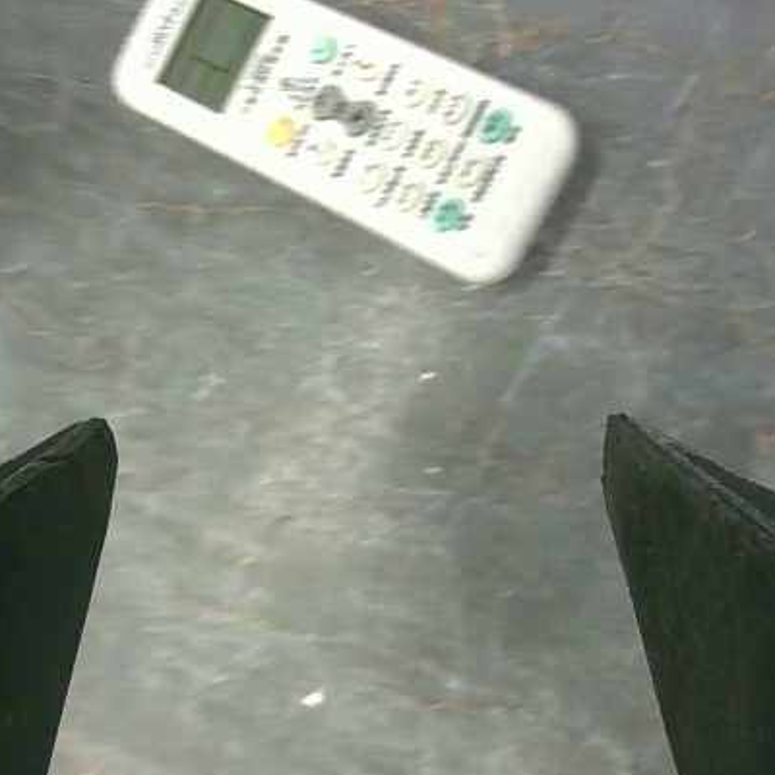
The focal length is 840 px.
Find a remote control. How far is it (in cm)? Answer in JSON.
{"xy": [400, 136], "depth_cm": 21.7}
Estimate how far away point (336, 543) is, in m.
0.238
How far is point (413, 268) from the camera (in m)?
0.237
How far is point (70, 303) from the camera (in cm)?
26.8
